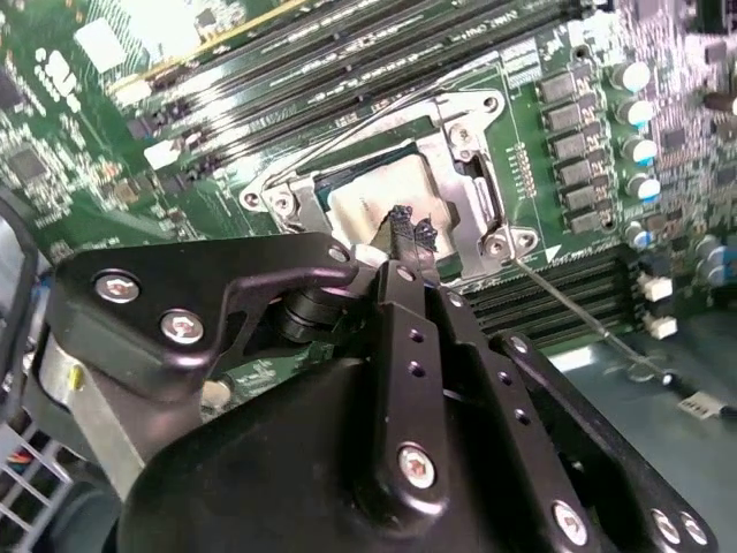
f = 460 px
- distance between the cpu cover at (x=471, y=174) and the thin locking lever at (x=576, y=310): 7.6 cm
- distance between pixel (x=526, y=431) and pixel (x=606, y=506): 2.5 cm
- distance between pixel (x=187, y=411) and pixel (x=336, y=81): 12.0 cm
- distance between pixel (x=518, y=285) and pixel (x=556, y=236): 2.5 cm
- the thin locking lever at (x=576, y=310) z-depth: 19.3 cm
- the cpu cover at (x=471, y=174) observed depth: 16.9 cm
